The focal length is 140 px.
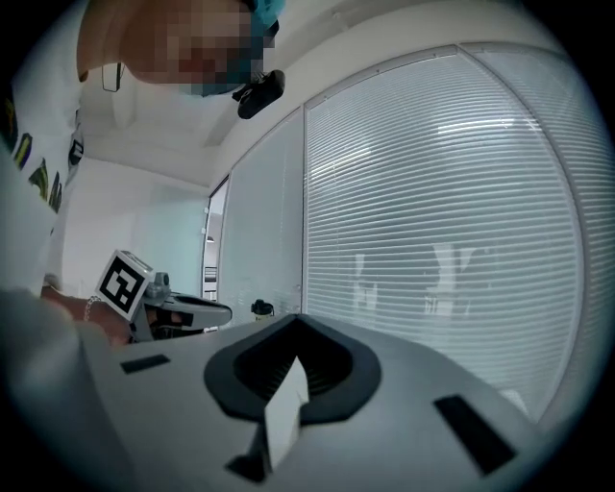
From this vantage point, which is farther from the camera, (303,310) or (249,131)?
(249,131)

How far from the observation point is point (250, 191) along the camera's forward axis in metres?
1.172

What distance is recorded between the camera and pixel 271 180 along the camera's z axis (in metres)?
0.983

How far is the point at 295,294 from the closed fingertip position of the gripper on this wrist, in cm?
64.3

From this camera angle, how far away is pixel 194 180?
6.829ft

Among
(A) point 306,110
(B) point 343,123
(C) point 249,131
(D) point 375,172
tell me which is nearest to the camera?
(D) point 375,172

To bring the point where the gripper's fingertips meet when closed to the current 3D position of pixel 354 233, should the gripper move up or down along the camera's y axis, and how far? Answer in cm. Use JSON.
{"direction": "up", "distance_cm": 10.0}

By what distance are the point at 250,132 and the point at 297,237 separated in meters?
1.597

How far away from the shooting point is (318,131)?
0.749 m

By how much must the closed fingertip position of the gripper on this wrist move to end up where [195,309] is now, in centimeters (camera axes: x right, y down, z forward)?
(-14.3, 3.6, 5.5)

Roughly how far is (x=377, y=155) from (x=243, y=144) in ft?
5.400

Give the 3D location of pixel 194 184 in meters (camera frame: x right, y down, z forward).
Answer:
(-1.926, -1.041, 2.068)

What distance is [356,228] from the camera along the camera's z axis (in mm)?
552

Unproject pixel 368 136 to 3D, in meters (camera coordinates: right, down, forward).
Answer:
(0.289, -0.495, 0.547)

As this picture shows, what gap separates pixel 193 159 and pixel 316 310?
3.152 m

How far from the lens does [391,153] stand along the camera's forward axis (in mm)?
480

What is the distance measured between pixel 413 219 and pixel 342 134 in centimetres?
56.5

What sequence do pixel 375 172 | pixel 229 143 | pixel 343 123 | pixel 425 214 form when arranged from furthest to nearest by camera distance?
pixel 229 143
pixel 343 123
pixel 375 172
pixel 425 214

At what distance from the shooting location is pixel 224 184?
6.225 feet

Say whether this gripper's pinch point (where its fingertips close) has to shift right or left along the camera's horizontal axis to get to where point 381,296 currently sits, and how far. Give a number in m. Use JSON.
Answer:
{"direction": "right", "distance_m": 0.272}

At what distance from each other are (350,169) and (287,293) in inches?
26.94

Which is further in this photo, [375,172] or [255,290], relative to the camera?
[255,290]

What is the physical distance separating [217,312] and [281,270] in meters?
0.626

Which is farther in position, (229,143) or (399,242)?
(229,143)

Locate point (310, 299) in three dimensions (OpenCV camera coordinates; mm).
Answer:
(25, 254, 652)

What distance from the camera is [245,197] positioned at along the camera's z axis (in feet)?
3.990

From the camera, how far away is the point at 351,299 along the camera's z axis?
53.1 cm
